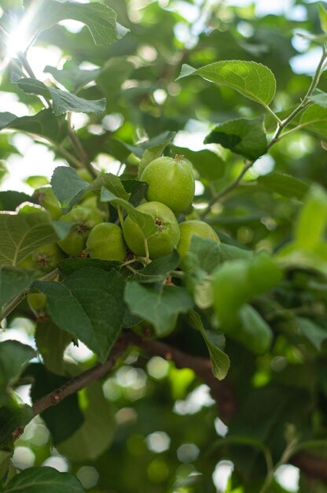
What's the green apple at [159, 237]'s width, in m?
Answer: 0.038 meters.
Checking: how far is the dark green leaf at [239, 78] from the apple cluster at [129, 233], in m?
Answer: 0.144 meters.
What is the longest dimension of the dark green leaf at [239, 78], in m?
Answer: 0.069 meters.
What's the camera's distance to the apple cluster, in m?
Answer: 0.637 meters.
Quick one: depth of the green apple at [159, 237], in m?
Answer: 0.632 meters.
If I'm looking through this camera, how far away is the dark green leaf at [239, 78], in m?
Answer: 0.677 meters.
